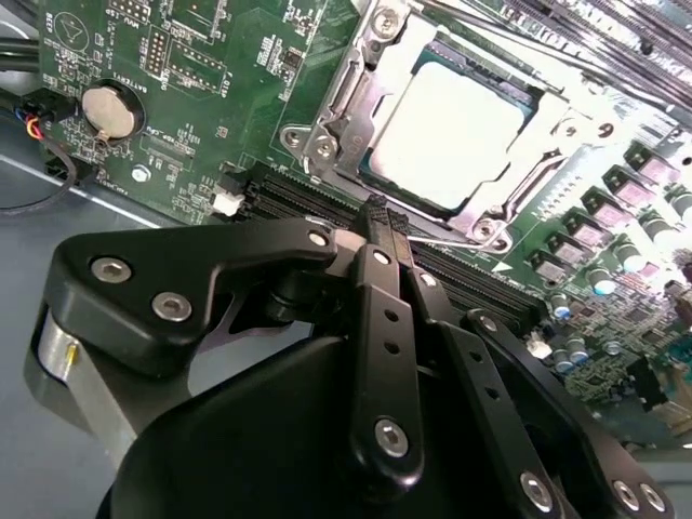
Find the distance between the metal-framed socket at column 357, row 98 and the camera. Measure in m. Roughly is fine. Roughly 0.14 m from the viewpoint.
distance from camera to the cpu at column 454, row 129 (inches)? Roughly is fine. Looks like 6 in.
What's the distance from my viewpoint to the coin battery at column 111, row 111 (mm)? Roughly 159 mm.
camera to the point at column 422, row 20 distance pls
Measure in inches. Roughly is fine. Depth: 5 in.
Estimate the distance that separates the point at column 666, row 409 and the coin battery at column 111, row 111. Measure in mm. 262 mm
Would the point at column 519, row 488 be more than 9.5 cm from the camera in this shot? No.
